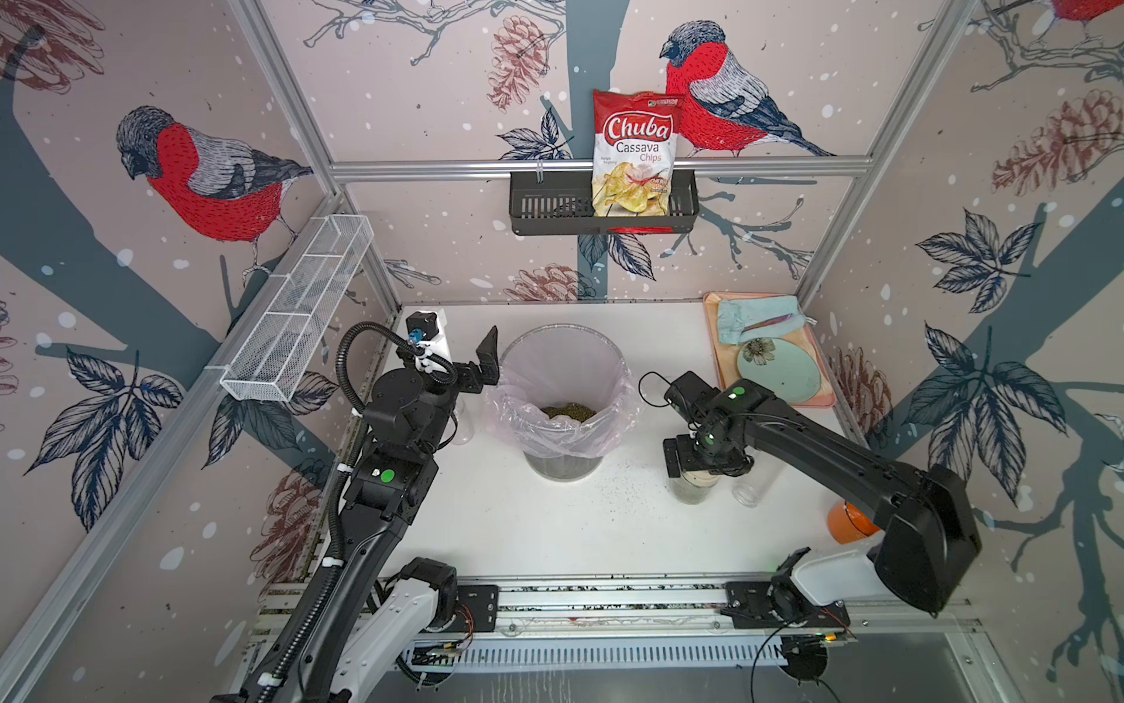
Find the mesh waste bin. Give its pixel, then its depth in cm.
(560, 468), 84.7 cm
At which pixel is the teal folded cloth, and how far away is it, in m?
(742, 320), 1.187 m
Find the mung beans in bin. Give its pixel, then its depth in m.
(575, 411), 0.990 m
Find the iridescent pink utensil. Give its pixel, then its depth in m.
(751, 327), 1.167 m
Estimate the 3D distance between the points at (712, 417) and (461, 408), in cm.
52.7
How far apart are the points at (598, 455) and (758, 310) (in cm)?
72.1
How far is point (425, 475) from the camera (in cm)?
50.6
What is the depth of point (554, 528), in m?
0.839
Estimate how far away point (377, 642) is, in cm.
52.2
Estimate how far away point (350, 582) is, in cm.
43.0
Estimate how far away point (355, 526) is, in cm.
46.0
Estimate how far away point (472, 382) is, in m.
0.608
